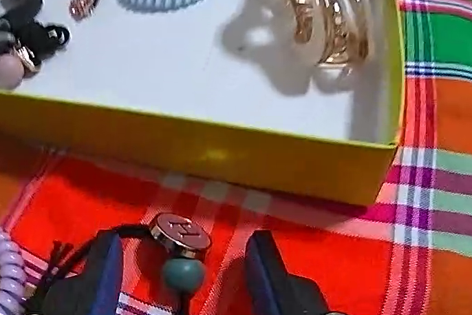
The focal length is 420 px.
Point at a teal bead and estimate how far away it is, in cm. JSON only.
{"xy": [181, 273], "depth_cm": 12.1}
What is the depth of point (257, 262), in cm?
10.4
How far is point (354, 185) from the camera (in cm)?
12.5
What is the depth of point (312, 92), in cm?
16.9
